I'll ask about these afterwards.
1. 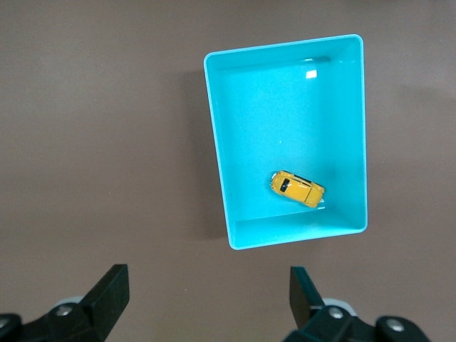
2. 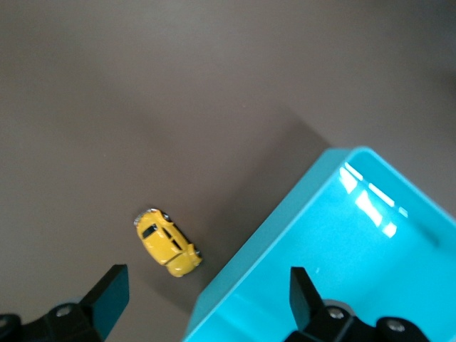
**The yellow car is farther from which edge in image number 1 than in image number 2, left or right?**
left

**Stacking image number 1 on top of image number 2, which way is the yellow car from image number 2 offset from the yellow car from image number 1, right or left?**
left

